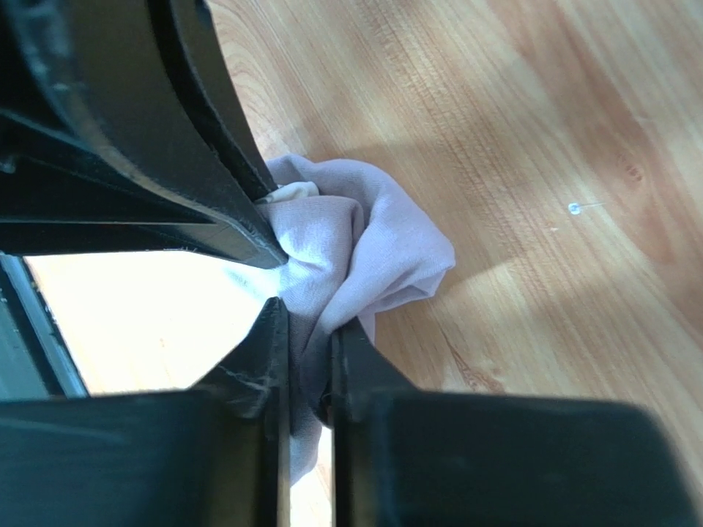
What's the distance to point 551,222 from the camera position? 13.6 centimetres from the camera.
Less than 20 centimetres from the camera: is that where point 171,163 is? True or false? True.
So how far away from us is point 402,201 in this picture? Around 13.0 centimetres.
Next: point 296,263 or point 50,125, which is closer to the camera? I'd say point 50,125.
